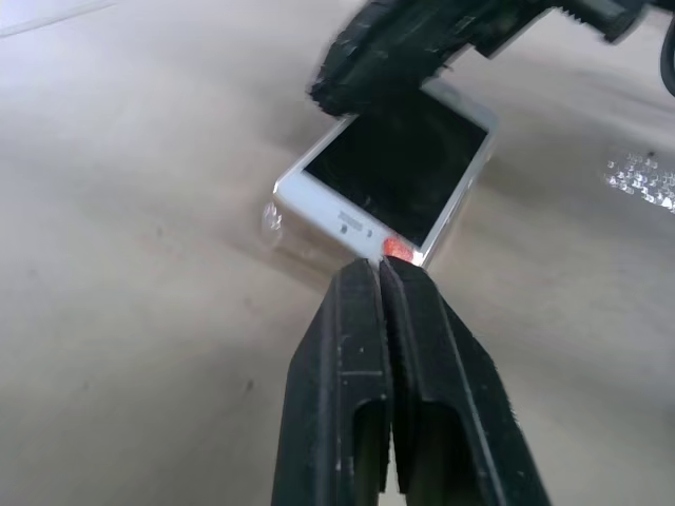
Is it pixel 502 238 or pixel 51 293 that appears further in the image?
pixel 502 238

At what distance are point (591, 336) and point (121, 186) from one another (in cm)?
16.6

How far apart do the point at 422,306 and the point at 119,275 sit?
0.091 meters

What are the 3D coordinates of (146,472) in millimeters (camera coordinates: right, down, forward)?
(-41, 47, 88)

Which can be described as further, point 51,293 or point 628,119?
point 628,119

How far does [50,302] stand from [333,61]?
12.0 centimetres

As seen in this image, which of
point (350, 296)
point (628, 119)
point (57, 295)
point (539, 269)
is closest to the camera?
point (350, 296)

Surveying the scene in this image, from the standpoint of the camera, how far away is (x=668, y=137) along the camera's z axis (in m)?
0.244

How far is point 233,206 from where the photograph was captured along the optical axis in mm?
145

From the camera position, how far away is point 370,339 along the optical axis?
65 mm

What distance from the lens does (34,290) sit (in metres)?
0.111

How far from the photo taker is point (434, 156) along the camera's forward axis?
167 mm

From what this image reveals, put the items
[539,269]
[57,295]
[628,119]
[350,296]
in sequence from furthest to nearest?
1. [628,119]
2. [539,269]
3. [57,295]
4. [350,296]

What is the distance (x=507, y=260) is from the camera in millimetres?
153

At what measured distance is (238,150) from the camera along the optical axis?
0.165m

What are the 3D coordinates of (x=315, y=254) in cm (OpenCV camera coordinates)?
(-0.7, 0.0, 13.8)

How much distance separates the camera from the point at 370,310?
0.232 feet

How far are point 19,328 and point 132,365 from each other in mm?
30

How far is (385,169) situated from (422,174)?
0.050 feet

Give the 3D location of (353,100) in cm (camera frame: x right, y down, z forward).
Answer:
(0.6, -5.7, 15.4)

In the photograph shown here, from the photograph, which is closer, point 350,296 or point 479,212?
point 350,296

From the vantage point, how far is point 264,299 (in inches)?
4.86

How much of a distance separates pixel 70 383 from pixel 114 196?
0.065m
